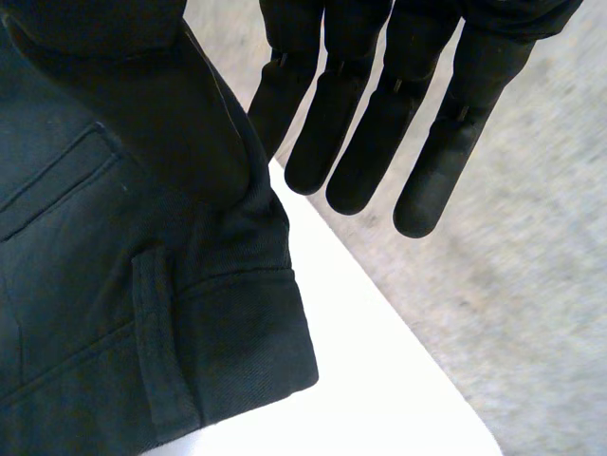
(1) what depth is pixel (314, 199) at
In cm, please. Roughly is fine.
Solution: Maybe 70 cm.
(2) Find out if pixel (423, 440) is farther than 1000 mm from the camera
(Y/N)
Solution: N
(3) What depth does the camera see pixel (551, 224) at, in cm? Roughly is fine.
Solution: Looks like 53 cm.
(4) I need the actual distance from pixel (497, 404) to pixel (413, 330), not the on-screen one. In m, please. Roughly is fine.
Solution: Approximately 0.17 m.
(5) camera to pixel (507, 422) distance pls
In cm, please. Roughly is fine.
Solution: Estimated at 60 cm.
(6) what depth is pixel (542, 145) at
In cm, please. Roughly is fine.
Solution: The depth is 51 cm.
